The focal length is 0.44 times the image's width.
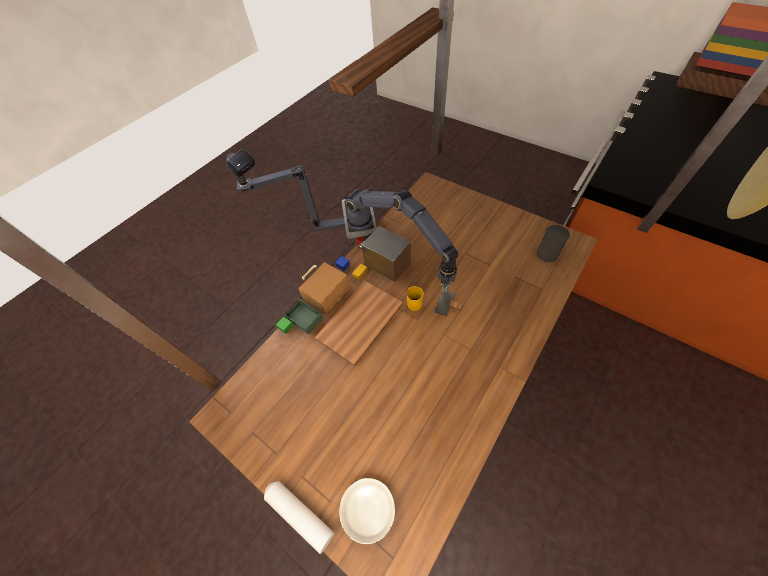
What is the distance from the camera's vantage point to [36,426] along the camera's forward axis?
231.4 centimetres

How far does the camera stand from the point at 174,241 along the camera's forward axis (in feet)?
10.398

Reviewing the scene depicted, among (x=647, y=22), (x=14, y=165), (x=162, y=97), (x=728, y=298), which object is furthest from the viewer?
(x=162, y=97)

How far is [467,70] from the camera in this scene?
11.420 ft

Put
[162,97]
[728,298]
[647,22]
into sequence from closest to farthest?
[728,298]
[647,22]
[162,97]

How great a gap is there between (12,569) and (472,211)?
123.57 inches

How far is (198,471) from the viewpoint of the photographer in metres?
2.102

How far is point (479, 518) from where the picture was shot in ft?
6.192

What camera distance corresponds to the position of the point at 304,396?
1.402 metres

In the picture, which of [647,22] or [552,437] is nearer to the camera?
[552,437]

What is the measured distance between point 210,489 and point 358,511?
4.406ft

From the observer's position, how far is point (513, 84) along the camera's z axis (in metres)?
3.320

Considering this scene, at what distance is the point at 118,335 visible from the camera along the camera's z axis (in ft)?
8.728

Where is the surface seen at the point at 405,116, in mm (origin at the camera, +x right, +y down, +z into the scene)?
(247, -1971, 4042)

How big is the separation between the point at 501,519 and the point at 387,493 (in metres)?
1.091

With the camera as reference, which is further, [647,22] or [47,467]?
[647,22]

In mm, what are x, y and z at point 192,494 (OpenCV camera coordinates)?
(-1109, 1195, 2036)

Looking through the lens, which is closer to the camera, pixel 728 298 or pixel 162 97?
pixel 728 298

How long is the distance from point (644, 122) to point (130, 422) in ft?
12.533

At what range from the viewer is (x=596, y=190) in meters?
1.947

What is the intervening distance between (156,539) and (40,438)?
1.106m

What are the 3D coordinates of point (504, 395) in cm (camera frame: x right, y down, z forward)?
(46.4, 41.4, 135.5)

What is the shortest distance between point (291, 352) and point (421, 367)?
55.8 centimetres
